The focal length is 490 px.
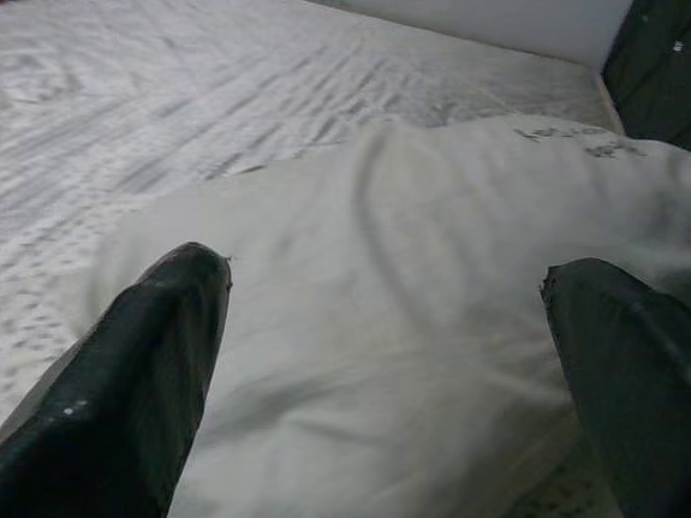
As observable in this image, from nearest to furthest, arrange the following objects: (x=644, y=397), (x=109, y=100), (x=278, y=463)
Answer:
(x=644, y=397)
(x=278, y=463)
(x=109, y=100)

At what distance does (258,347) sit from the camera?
0.24 m

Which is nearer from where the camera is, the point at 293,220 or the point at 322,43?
the point at 293,220

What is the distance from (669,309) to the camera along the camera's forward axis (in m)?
0.07

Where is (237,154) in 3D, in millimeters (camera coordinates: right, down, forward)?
(-144, -139, 651)

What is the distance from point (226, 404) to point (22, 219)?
39.4 centimetres

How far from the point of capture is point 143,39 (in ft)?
3.06

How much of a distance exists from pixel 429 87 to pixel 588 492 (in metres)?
0.79

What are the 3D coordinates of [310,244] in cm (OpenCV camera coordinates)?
(-2.0, -0.8, 28.4)

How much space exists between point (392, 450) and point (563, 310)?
132mm

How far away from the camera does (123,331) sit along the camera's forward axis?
6.6 cm

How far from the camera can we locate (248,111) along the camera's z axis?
0.76 meters

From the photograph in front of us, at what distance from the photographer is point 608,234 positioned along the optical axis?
338 mm

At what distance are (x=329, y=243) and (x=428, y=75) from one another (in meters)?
0.83

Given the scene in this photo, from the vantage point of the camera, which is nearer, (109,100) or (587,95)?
(109,100)

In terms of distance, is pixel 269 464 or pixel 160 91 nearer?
pixel 269 464

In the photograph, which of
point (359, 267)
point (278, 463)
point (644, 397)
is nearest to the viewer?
point (644, 397)

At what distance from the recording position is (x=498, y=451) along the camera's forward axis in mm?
228

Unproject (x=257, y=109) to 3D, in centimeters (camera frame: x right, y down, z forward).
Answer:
(-13.7, -23.3, 76.2)

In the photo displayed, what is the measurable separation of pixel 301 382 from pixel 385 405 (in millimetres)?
39

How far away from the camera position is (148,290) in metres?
0.07

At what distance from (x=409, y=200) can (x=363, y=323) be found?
0.347 feet

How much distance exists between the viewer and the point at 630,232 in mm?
350
